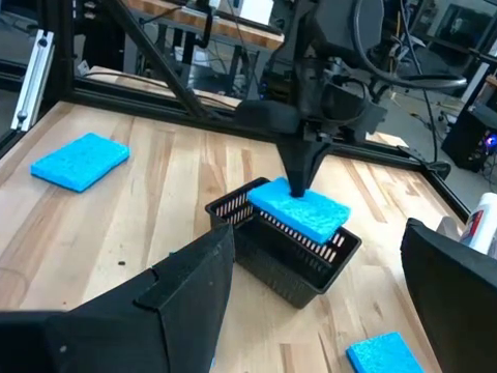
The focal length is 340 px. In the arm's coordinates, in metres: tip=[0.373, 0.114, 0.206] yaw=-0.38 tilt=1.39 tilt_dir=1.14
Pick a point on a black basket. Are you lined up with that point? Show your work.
Black basket: pixel (312, 260)
Going straight down, the gripper lands: below the picture
Offset right in the picture: about 0.071 m
Offset up in the picture: about 0.226 m
Picture right, in the arm's axes = (cos(yaw), sin(yaw)) = (cos(-0.38), sin(-0.38)) = (0.929, -0.371)
Picture up, in the arm's axes = (-sin(yaw), cos(yaw)) = (0.371, 0.929)
Move = offset right * picture right + offset up * picture up = 0.071 * (0.929, -0.371) + 0.226 * (0.371, 0.929) = (0.150, 0.184) m
New position = tip + move = (0.373, 0.114) + (0.150, 0.184) = (0.523, 0.298) m
Length of the move = sqrt(0.150^2 + 0.184^2) = 0.237 m
Lined up (within 0.02 m)? 0.237 >= 0.02, so no
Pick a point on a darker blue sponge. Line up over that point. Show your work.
Darker blue sponge: pixel (381, 355)
Going straight down, the gripper lands: below the picture
Offset right in the picture: about 0.136 m
Offset up in the picture: about 0.108 m
Picture right, in the arm's axes = (cos(yaw), sin(yaw)) = (cos(-0.38), sin(-0.38)) = (0.929, -0.371)
Picture up, in the arm's axes = (-sin(yaw), cos(yaw)) = (0.371, 0.929)
Move = offset right * picture right + offset up * picture up = 0.136 * (0.929, -0.371) + 0.108 * (0.371, 0.929) = (0.166, 0.050) m
New position = tip + move = (0.373, 0.114) + (0.166, 0.050) = (0.539, 0.164) m
Length of the move = sqrt(0.166^2 + 0.050^2) = 0.173 m
Lined up to begin with (within 0.02 m)? 0.173 >= 0.02, so no
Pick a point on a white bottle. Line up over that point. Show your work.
White bottle: pixel (487, 213)
Going straight down, the gripper lands: below the picture
Offset right in the picture: about 0.280 m
Offset up in the picture: about 0.262 m
Picture right, in the arm's axes = (cos(yaw), sin(yaw)) = (cos(-0.38), sin(-0.38)) = (0.929, -0.371)
Picture up, in the arm's axes = (-sin(yaw), cos(yaw)) = (0.371, 0.929)
Move = offset right * picture right + offset up * picture up = 0.280 * (0.929, -0.371) + 0.262 * (0.371, 0.929) = (0.357, 0.140) m
New position = tip + move = (0.373, 0.114) + (0.357, 0.140) = (0.730, 0.254) m
Length of the move = sqrt(0.357^2 + 0.140^2) = 0.383 m
Lined up to begin with (within 0.02 m)? 0.383 >= 0.02, so no
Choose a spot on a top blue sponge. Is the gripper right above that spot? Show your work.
Top blue sponge: pixel (76, 166)
Going straight down, the gripper lands: below the picture
Offset right in the picture: about -0.235 m
Offset up in the picture: about 0.278 m
Picture right, in the arm's axes = (cos(yaw), sin(yaw)) = (cos(-0.38), sin(-0.38)) = (0.929, -0.371)
Picture up, in the arm's axes = (-sin(yaw), cos(yaw)) = (0.371, 0.929)
Move = offset right * picture right + offset up * picture up = -0.235 * (0.929, -0.371) + 0.278 * (0.371, 0.929) = (-0.115, 0.345) m
New position = tip + move = (0.373, 0.114) + (-0.115, 0.345) = (0.258, 0.459) m
Length of the move = sqrt((-0.115)^2 + 0.345^2) = 0.364 m
Lined up (within 0.02 m)? 0.364 >= 0.02, so no
